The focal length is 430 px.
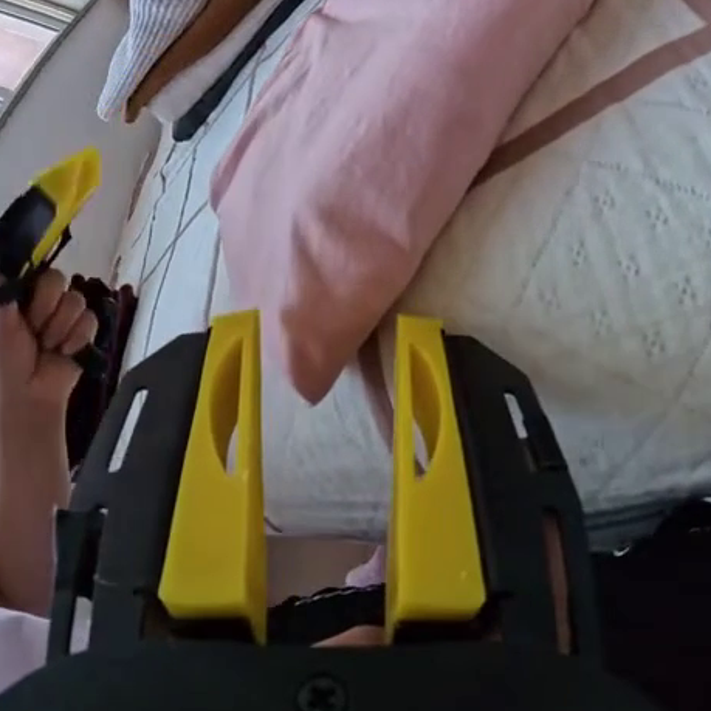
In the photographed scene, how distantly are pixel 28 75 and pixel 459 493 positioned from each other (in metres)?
1.785

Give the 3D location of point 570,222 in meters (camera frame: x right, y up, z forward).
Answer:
(0.071, 0.044, 0.131)

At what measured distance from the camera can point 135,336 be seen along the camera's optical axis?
0.574 metres

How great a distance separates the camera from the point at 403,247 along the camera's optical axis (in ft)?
0.505

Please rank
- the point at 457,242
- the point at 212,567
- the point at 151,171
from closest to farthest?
1. the point at 212,567
2. the point at 457,242
3. the point at 151,171

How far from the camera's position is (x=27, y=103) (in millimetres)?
1028

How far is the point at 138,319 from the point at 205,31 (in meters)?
0.425

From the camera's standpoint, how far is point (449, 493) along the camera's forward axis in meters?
0.075

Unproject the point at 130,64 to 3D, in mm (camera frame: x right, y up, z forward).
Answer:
(-322, 432, 506)

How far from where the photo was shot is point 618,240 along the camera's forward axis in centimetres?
12.0

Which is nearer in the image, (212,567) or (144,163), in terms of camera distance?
(212,567)

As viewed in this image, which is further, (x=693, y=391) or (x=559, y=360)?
(x=559, y=360)

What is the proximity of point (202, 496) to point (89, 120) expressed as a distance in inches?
62.56

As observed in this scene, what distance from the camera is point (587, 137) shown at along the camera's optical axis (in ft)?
0.427

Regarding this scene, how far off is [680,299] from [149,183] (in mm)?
1087

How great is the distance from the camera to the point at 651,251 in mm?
113

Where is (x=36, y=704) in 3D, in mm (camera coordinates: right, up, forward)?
(-42, -45, 36)

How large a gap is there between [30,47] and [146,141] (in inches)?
35.55

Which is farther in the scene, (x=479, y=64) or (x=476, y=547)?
(x=479, y=64)

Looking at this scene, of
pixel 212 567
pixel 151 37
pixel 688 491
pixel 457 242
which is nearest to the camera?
pixel 212 567

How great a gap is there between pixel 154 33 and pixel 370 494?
0.641 meters

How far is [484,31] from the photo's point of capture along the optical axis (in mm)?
126

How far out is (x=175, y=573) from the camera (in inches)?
2.37
